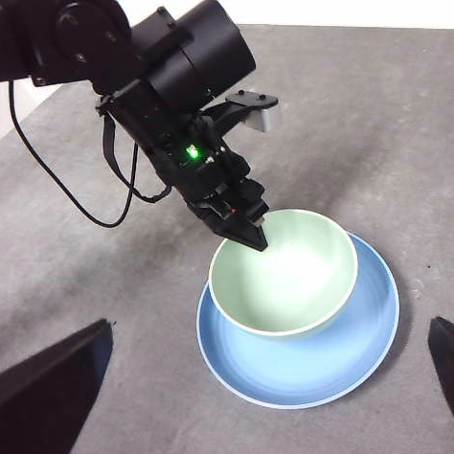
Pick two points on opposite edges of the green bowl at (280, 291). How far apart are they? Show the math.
Real size ≈ 13.1 cm
Edge pixels: (223, 314), (348, 235)
Size in pixels = √((348 - 223)² + (314 - 235)²) = 148 px
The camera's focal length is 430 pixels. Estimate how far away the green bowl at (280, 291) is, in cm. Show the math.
Distance from the camera = focal length × real size / size in pixels = 430 × 13.1 / 148 = 38.1 cm
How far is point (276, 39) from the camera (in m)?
0.799
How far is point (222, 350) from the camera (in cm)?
42.7
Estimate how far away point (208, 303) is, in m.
0.455
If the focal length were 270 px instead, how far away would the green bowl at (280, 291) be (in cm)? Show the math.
Distance from the camera = focal length × real size / size in pixels = 270 × 13.1 / 148 = 23.9 cm
